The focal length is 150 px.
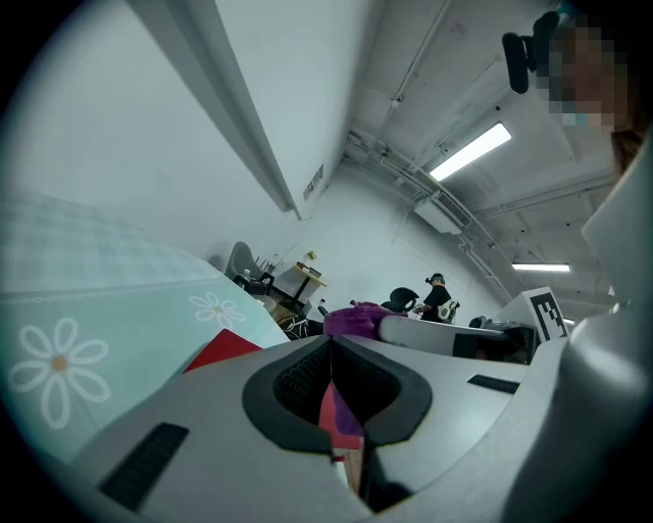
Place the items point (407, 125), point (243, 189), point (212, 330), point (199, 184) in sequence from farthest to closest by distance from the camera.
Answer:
point (407, 125) → point (243, 189) → point (199, 184) → point (212, 330)

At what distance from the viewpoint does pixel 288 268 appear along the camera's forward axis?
270.3cm

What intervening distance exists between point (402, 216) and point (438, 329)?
3276 mm

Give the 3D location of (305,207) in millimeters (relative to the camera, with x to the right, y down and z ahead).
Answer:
(-359, -835, 2419)

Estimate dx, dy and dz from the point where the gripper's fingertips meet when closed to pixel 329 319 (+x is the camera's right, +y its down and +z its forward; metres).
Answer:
(-0.007, -0.003, 0.014)

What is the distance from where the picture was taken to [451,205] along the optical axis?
2124mm

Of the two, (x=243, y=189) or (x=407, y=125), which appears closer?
(x=243, y=189)

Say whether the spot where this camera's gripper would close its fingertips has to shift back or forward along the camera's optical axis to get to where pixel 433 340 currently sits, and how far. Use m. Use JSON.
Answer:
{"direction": "back", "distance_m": 0.020}

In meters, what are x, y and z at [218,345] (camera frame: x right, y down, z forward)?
(-0.183, 0.146, 0.208)

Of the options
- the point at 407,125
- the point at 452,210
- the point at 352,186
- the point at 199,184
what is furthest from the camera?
the point at 352,186

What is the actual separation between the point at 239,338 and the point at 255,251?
1854mm

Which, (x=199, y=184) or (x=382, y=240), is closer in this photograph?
(x=199, y=184)

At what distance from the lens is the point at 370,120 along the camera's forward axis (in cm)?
168.5

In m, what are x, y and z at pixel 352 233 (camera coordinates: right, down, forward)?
(0.458, -0.478, 2.805)

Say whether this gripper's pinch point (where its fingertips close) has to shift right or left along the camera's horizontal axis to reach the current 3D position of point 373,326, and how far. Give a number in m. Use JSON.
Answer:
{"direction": "right", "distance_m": 0.030}

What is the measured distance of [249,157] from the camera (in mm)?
896

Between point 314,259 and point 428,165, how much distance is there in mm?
2503

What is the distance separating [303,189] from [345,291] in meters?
1.866

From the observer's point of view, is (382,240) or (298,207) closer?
(298,207)

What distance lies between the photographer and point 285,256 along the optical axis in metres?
2.694

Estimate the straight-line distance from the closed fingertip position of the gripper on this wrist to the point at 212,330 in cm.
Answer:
33.3

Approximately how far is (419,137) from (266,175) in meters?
2.157

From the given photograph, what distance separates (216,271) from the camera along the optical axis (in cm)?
53.9

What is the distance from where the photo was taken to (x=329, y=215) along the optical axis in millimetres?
2769

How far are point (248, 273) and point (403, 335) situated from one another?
110.3cm

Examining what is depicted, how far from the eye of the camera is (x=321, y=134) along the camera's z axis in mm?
1325

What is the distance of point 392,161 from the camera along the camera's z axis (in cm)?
231.0
